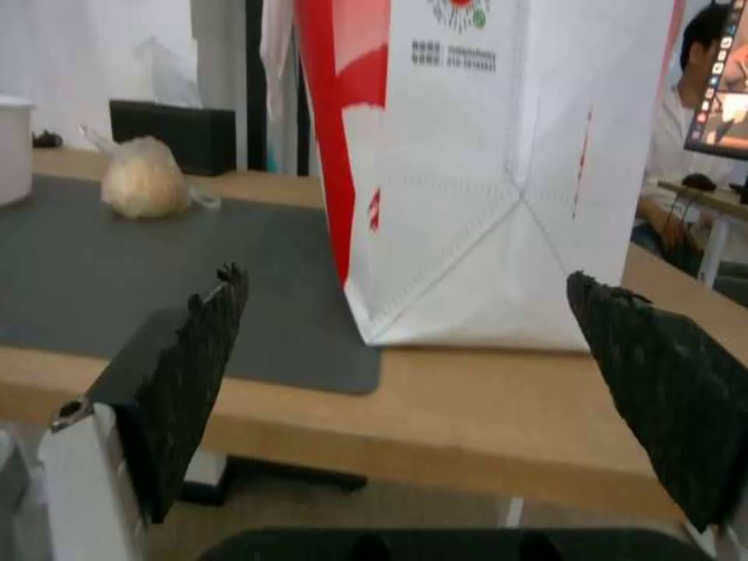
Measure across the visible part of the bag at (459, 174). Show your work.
True span ≈ 22.0 cm
Edges: (323, 174), (642, 174)
Span in the image = 642 - 323 = 319 px
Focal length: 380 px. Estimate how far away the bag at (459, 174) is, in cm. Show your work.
Distance = focal length × true span / span in the image = 380 × 22.0 / 319 = 26.2 cm
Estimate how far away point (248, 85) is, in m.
0.940
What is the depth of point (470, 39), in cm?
23.1
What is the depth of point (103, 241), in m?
0.415
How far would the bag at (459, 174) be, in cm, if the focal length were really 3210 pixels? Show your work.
Distance = focal length × true span / span in the image = 3210 × 22.0 / 319 = 221.4 cm
